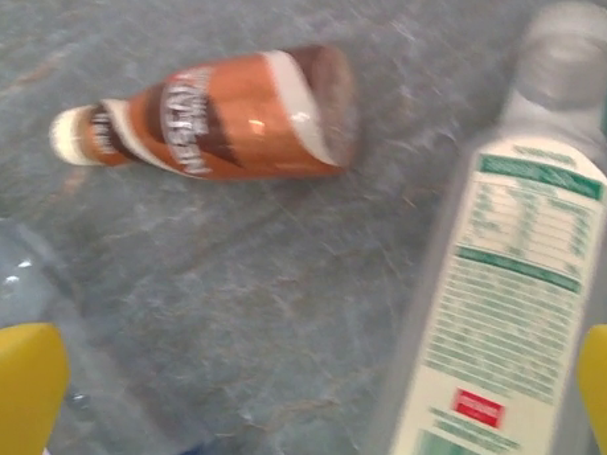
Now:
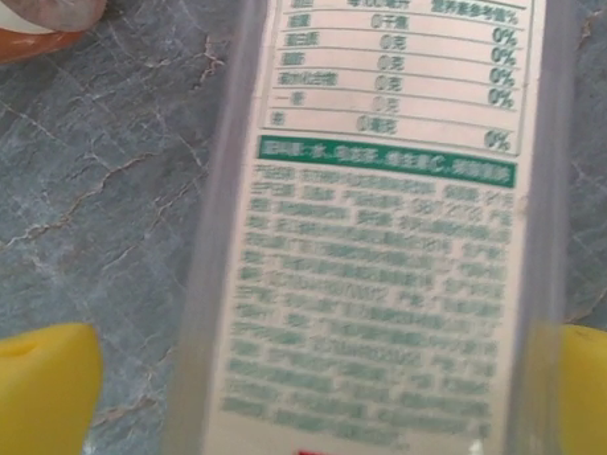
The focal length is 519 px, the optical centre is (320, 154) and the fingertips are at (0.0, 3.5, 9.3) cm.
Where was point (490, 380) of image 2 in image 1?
[554, 378]
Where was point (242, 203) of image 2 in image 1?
[444, 274]
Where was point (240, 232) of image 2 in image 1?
[442, 287]
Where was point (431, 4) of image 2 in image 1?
[548, 201]
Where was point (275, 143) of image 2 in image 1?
[464, 250]
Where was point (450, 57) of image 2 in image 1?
[555, 227]
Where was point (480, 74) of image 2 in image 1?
[568, 238]
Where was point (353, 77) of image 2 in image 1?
[506, 228]
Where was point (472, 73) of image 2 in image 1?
[565, 236]
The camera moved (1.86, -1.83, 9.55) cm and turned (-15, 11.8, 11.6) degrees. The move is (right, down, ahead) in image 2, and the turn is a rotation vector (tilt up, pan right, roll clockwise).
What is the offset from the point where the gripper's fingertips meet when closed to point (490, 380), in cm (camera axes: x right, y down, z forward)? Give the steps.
Same point in image 1: (554, 378)
Lens distortion: small
Without the rotation = (554, 378) rotated by (15, -11.8, -11.6) degrees = (447, 187)
Parallax in y = 187 − 380 = -193 px
Pixels from centre = 187 − 154 = 33 px
Depth = (focal length × move down − pixels from centre × move ahead) / parallax = (519 × (-1.83) − 33 × 9.55) / (-193) = (-949.77 − 315.15) / (-193) = -1264.92 / (-193) = 6.6 cm
Right of the camera = (x − centre x) × depth / focal length = (490 − 320) × 6.6 / 519 = 2.2 cm
Down from the camera = (y − centre y) × depth / focal length = (380 − 154) × 6.6 / 519 = 2.9 cm
From the fingertips = (right, down, depth) − fingertips = (2.2, 2.9, 6.6) − (0.0, 3.5, 9.3) = (2.2, -0.6, -2.7) cm
Between the fingers? maybe
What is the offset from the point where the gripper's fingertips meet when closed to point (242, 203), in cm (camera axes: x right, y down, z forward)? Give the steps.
Same point in image 1: (444, 274)
Lens distortion: small
Without the rotation = (444, 274) rotated by (15, -11.8, -11.6) degrees = (341, 120)
Parallax in x = 341 − 242 = 99 px
Pixels from centre = 341 − 320 = 21 px
Depth = (focal length × move right − pixels from centre × move ahead) / parallax = (519 × 1.86 − 21 × 9.55) / 99 = (965.34 − 200.55) / 99 = 764.79 / 99 = 7.7 cm
Right of the camera = (x − centre x) × depth / focal length = (242 − 320) × 7.7 / 519 = -1.2 cm
Down from the camera = (y − centre y) × depth / focal length = (203 − 154) × 7.7 / 519 = 0.7 cm
From the fingertips = (right, down, depth) − fingertips = (-1.2, 0.7, 7.7) − (0.0, 3.5, 9.3) = (-1.2, -2.8, -1.6) cm
Between the fingers? no
